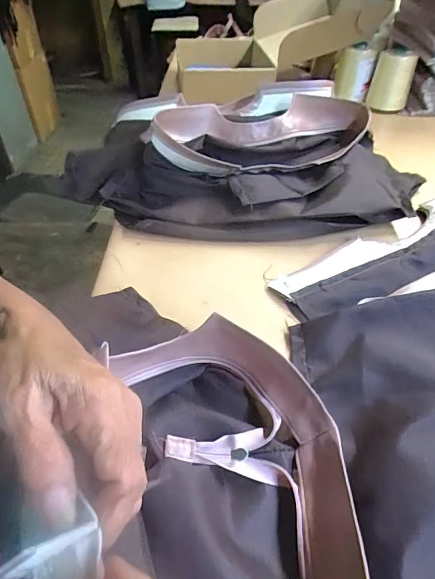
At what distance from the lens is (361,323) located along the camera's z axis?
1.302ft

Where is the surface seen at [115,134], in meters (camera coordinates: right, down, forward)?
(-0.197, -0.300, 0.754)

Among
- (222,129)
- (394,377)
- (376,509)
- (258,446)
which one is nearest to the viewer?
(376,509)

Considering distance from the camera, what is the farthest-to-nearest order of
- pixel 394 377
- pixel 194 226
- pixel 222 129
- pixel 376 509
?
pixel 222 129 → pixel 194 226 → pixel 394 377 → pixel 376 509

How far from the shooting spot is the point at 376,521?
271 millimetres

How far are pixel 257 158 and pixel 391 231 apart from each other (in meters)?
0.23

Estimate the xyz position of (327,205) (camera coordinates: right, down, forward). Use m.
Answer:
(0.147, -0.112, 0.525)

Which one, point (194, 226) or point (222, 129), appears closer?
point (194, 226)

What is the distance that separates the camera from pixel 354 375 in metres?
0.37

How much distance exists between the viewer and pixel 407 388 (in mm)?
346

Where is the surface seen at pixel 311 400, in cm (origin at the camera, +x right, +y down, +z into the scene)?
(7.9, 9.4, 32.4)

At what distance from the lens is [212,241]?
53.8 centimetres

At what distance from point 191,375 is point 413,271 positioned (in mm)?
306

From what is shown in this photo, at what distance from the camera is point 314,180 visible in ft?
1.98

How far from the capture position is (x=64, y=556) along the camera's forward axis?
0.446 feet

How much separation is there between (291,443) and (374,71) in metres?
0.83

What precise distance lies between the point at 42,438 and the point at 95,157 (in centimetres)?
51.9

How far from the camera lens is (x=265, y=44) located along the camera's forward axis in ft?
3.44

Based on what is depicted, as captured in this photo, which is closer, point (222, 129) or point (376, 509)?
point (376, 509)

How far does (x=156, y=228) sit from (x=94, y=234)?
4.785 ft

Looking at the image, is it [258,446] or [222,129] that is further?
[222,129]

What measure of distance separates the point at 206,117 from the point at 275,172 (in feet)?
0.46

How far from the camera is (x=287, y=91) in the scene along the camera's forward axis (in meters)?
0.68
